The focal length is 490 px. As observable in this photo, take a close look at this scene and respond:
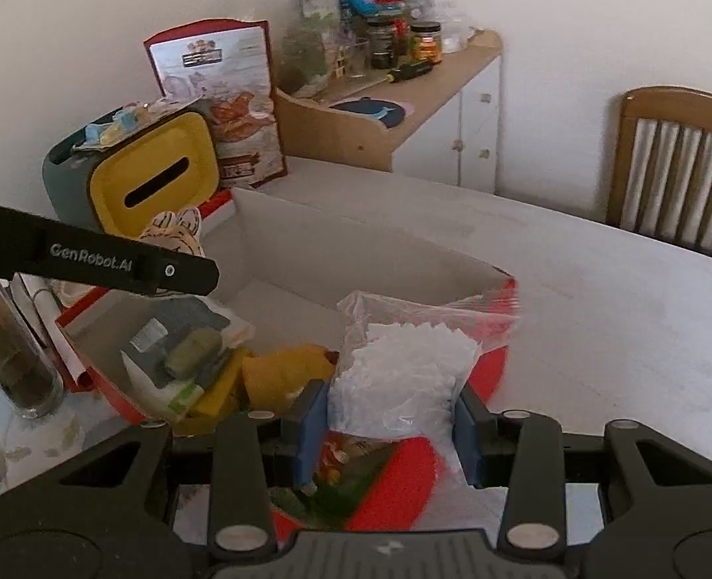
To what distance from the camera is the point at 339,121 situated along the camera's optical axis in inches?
26.12

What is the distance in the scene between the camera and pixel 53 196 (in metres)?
0.53

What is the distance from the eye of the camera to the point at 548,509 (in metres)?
0.06

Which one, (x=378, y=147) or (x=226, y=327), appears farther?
(x=378, y=147)

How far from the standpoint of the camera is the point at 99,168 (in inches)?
18.21

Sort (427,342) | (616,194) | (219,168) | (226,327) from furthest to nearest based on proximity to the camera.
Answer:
(616,194) > (219,168) > (226,327) > (427,342)

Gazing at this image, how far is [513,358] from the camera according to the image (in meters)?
0.41

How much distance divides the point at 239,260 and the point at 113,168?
17.6cm

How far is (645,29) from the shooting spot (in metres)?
0.82

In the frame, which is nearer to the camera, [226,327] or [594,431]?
[594,431]

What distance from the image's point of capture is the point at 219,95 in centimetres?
57.9

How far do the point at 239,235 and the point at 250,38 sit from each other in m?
0.25

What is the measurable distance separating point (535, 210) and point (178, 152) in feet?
1.41

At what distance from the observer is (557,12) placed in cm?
90.9

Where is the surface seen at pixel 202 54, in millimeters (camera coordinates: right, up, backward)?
(-196, 289, -549)

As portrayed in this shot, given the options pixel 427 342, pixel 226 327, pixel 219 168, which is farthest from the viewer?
pixel 219 168

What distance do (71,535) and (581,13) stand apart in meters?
1.17

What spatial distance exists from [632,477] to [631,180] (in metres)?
1.10

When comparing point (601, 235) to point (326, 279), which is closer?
point (326, 279)

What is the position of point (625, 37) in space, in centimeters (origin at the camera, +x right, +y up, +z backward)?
(57.6, 54.7, -86.1)

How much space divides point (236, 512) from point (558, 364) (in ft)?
1.25

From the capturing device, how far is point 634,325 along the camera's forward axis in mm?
410

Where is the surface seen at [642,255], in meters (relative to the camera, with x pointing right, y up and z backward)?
(0.311, 0.036, -0.477)
